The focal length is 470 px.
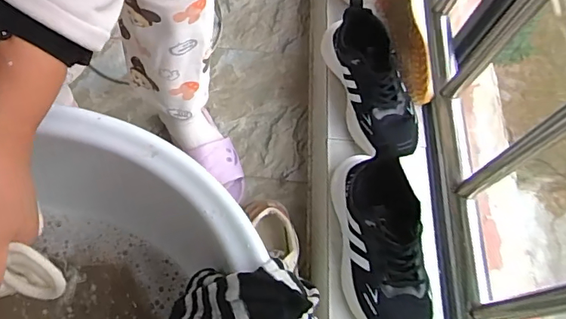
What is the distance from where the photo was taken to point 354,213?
27.92 inches

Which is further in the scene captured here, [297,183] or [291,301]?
[297,183]

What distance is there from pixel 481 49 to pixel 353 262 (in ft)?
1.070

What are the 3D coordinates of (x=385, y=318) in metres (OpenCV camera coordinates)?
(0.127, 0.206, 0.678)

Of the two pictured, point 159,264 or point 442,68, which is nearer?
point 159,264

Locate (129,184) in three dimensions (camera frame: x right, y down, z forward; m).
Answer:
(-0.198, 0.032, 0.589)

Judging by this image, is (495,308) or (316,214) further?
(316,214)

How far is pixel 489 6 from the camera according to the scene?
70.7cm

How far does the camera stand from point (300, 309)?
357 mm

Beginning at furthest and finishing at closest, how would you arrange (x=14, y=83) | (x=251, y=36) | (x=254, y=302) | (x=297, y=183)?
(x=251, y=36) > (x=297, y=183) > (x=254, y=302) > (x=14, y=83)

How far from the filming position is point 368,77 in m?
0.795

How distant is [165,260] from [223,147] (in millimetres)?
327

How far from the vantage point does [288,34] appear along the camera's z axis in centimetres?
105.9

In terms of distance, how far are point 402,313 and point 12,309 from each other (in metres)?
0.490

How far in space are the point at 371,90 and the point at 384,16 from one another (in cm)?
17.9

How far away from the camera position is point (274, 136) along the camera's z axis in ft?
3.123

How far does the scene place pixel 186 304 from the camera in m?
0.397

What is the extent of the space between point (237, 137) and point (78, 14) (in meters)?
0.696

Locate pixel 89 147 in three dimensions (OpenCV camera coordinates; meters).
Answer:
(-0.255, -0.015, 0.591)

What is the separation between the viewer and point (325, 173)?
36.29 inches

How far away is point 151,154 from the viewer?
16.04 inches

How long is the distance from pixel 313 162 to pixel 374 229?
277 mm

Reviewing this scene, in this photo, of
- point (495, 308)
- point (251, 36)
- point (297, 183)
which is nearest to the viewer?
point (495, 308)
